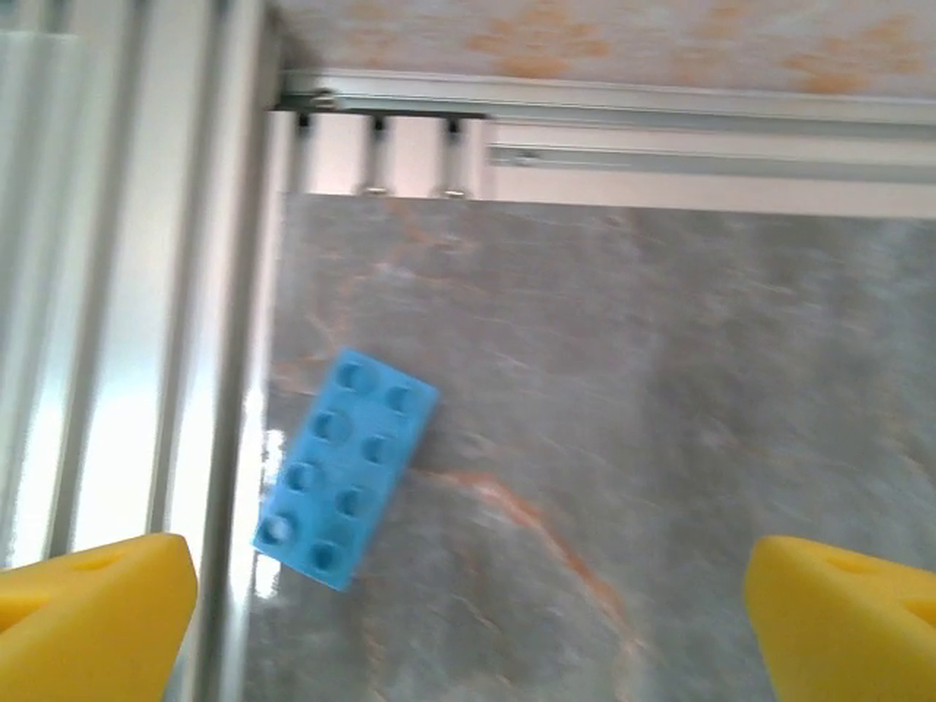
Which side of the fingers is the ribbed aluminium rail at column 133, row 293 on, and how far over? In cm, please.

11 centimeters left, approximately.

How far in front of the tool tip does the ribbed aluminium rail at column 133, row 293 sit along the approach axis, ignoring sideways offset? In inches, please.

4 inches ahead.

